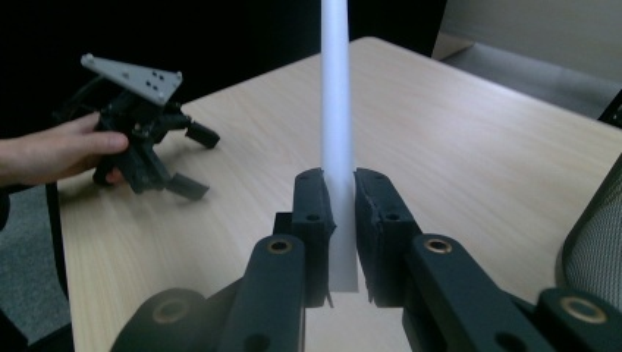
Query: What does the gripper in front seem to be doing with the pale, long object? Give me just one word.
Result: Holding
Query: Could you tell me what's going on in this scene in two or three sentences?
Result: A black gripper in the foreground has its jaws on either side of a long white strip or rod, above a light wood-patterned table. On the left, someone's hand holds a black mechanical device with a silver plate full of holes. A dark mesh object is partly visible at the right edge.
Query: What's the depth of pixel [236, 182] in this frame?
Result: 381 millimetres
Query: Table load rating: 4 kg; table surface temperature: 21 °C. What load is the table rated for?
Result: 4 kg
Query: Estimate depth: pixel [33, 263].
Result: 1145 millimetres
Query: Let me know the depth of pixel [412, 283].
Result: 73 millimetres
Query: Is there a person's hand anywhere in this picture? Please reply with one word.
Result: Yes
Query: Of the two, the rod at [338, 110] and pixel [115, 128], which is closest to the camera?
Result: The rod at [338, 110]
